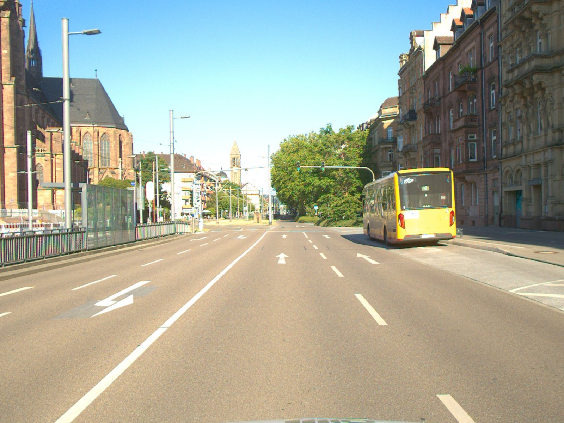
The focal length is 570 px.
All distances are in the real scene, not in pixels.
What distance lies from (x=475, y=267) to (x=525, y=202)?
78.3 ft

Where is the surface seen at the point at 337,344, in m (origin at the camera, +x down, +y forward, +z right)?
(1.51, 6.77, 0.66)

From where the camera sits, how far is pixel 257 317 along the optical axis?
332 inches

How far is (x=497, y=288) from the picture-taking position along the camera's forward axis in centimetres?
1130

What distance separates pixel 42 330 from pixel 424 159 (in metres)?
55.0

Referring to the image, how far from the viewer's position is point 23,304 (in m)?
10.8

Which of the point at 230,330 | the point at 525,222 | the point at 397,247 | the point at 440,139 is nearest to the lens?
the point at 230,330

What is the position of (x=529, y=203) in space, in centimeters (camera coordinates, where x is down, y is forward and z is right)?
(-46, 3654, 1609)

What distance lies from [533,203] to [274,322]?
31.9 meters

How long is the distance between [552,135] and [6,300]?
30944 mm

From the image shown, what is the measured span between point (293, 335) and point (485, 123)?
4163 cm

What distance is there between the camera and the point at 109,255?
81.4 ft

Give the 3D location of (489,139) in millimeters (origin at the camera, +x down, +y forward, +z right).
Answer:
(-5389, 44066, 16271)

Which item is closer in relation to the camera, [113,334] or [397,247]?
[113,334]

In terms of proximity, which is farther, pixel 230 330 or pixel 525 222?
pixel 525 222

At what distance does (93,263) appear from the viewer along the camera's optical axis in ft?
69.1

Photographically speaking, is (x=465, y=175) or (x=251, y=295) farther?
(x=465, y=175)

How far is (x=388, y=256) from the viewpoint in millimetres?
20362

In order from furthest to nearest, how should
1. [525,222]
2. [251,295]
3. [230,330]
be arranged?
1. [525,222]
2. [251,295]
3. [230,330]

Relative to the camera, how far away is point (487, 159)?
44114mm

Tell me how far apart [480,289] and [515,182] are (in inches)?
1222

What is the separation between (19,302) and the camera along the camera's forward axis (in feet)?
36.4

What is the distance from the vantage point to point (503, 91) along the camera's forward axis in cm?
4105
